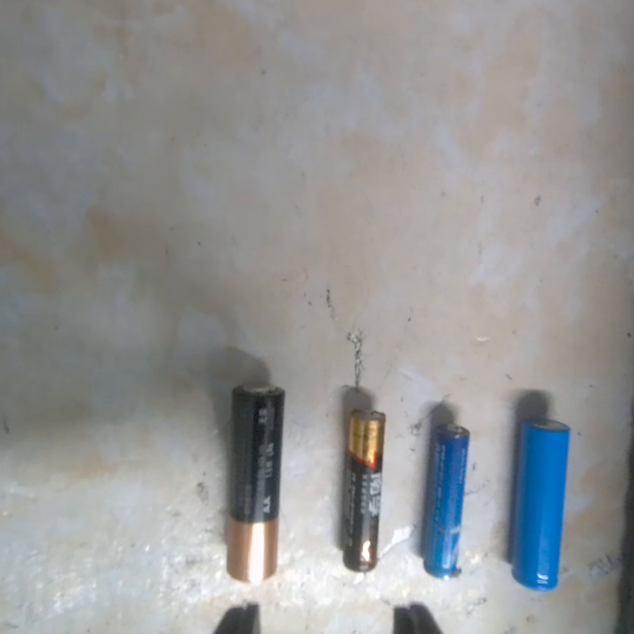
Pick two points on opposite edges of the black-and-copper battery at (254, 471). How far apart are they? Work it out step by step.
Physical size ≈ 5.0 cm
Edges: (250, 582), (258, 385)
Size in the image = √((258 − 250)² + (582 − 385)²) = 197 px
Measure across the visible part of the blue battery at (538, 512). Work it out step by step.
Physical size ≈ 5.0 cm
Edges: (533, 589), (545, 420)
Size in the image = √((545 − 533)² + (589 − 420)²) = 169 px
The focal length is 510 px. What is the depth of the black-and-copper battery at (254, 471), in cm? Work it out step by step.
Distance = focal length × physical size ÷ size in the image = 510 × 5.0 ÷ 197 = 12.9 cm
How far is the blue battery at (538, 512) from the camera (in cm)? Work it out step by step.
Distance = focal length × physical size ÷ size in the image = 510 × 5.0 ÷ 169 = 15.1 cm
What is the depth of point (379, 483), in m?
0.143
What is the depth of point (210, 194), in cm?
13.0
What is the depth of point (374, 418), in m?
0.140
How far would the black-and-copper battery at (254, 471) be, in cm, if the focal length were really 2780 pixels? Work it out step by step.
Distance = focal length × physical size ÷ size in the image = 2780 × 5.0 ÷ 197 = 70.6 cm
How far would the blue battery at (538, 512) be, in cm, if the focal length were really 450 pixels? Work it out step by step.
Distance = focal length × physical size ÷ size in the image = 450 × 5.0 ÷ 169 = 13.3 cm
